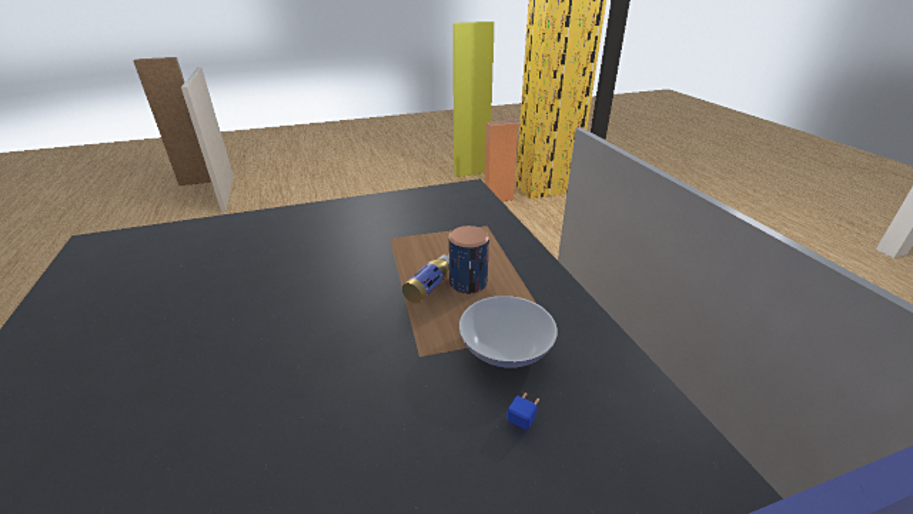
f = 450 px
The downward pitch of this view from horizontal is 33°.
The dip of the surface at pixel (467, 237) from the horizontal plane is 2°.
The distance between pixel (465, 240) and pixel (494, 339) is 18 cm.
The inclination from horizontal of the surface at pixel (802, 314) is 90°.
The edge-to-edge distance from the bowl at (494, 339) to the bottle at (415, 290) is 10 cm.
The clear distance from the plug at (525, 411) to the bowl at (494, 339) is 4 cm.
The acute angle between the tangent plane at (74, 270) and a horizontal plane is 0°.
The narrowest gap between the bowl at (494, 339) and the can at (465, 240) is 7 cm.
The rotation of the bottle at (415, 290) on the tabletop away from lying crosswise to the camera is 60°.
